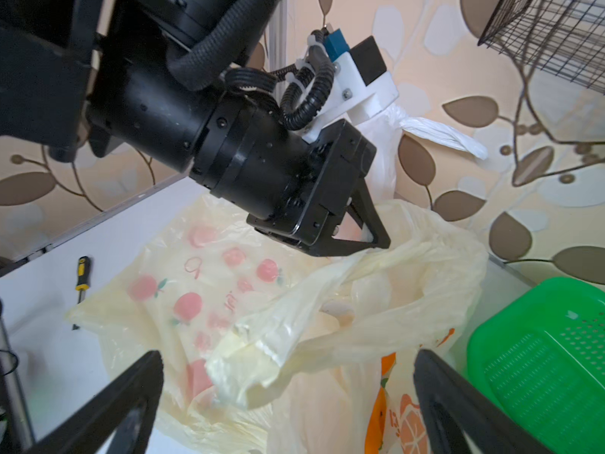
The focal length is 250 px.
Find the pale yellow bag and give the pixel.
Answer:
(438, 252)

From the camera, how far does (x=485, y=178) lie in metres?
0.50

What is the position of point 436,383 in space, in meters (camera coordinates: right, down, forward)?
(0.044, 0.049, 0.089)

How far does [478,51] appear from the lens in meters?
0.41

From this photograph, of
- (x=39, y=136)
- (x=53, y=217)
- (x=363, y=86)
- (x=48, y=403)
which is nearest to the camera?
(x=39, y=136)

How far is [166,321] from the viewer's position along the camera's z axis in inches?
15.67

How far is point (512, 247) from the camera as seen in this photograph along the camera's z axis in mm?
527

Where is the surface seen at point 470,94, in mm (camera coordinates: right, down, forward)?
(282, -209, 447)

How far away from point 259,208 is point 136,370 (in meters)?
0.10

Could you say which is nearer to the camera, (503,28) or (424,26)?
(503,28)

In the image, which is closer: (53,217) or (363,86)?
(363,86)

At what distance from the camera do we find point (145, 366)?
0.08 meters

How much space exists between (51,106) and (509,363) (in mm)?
583

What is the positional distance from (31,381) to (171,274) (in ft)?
0.73

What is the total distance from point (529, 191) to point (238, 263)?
1.711 feet

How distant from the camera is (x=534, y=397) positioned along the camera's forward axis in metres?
0.39

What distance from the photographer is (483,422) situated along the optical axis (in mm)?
70

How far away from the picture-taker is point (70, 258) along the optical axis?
452 mm
